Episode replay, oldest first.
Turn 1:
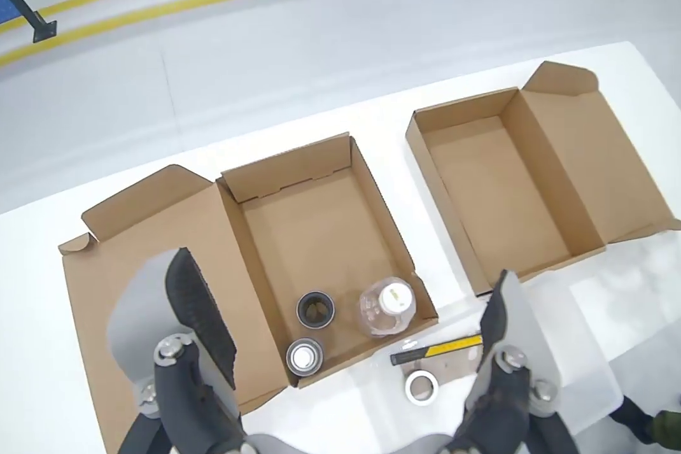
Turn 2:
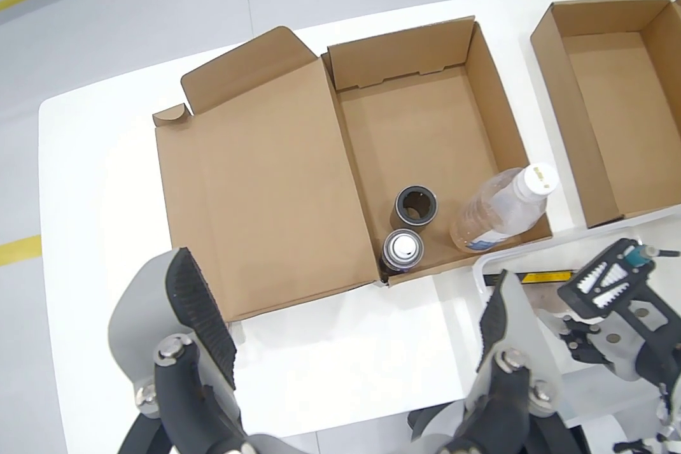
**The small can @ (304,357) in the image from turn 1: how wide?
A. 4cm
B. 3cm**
A.

